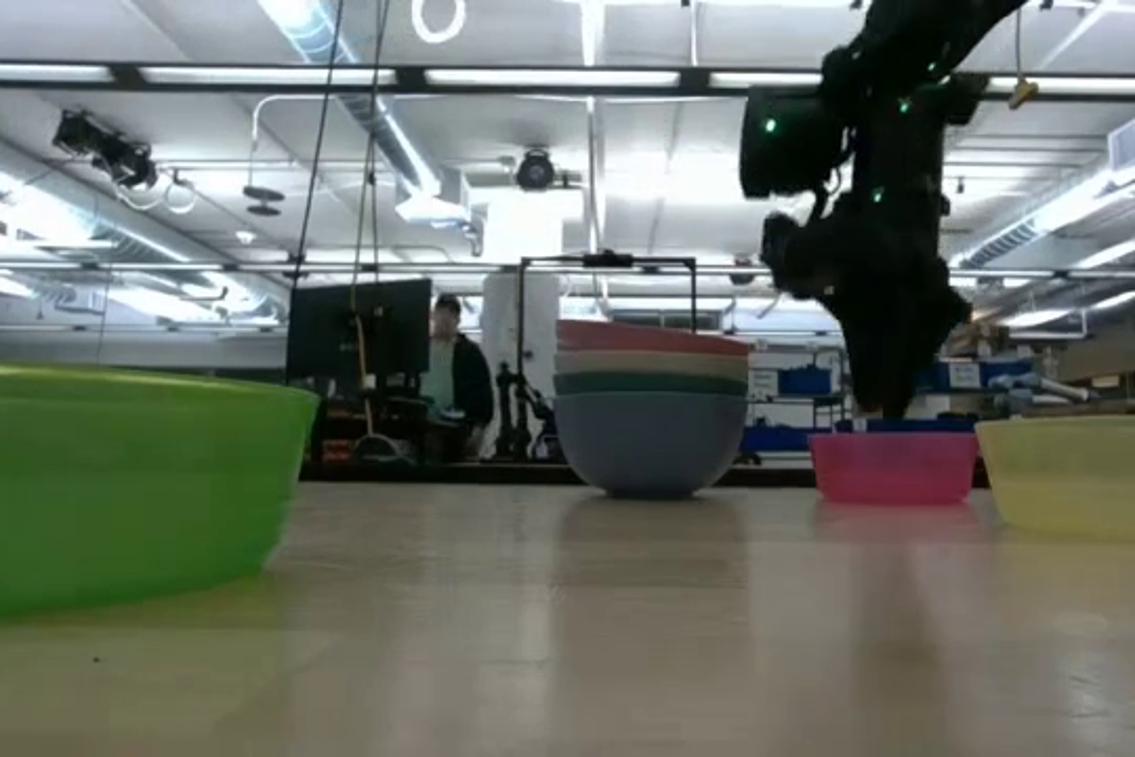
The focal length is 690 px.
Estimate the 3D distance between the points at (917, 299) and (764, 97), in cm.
18.2
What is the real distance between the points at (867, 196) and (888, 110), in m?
0.056
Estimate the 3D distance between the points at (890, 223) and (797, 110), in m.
0.099
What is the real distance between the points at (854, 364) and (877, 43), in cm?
20.0
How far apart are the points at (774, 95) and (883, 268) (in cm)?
17.6
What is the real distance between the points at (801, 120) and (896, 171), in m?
0.069
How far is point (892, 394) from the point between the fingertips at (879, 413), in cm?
2.2
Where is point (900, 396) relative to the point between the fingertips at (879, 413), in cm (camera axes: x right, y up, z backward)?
1.7, 1.1, -0.9
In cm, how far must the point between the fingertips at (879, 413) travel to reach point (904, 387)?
2.7
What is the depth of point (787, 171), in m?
0.464
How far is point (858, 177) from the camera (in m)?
0.447
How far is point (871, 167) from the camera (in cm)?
43.9
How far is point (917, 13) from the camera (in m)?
0.422
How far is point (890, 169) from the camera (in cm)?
43.1
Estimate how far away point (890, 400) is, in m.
0.455
